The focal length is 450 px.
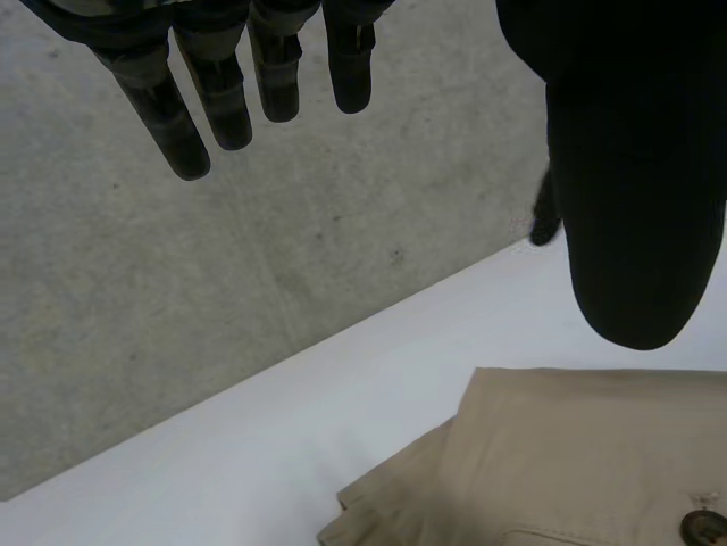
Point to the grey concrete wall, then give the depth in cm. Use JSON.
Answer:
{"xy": [228, 296], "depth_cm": 64.7}

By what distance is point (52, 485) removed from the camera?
543 mm

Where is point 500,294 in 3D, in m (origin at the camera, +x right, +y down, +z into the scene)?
(0.180, 0.023, 0.591)

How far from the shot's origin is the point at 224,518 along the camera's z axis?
34.6 centimetres

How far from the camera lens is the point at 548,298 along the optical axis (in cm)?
51.5

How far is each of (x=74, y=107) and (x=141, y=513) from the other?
48.8 cm

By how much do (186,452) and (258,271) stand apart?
10.56 inches

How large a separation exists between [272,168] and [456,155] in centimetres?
32.6

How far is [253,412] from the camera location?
525 millimetres

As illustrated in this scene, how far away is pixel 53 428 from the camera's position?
0.569 metres

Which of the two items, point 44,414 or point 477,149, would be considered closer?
point 44,414

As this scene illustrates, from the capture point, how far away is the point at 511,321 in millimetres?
492

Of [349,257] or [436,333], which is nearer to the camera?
[436,333]

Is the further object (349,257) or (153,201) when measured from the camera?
(349,257)

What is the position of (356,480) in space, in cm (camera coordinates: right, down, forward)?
(-0.6, 14.6, 31.8)

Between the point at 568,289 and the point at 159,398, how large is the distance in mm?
553

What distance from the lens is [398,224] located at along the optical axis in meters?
0.746

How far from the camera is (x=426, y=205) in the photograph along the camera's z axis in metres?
0.765
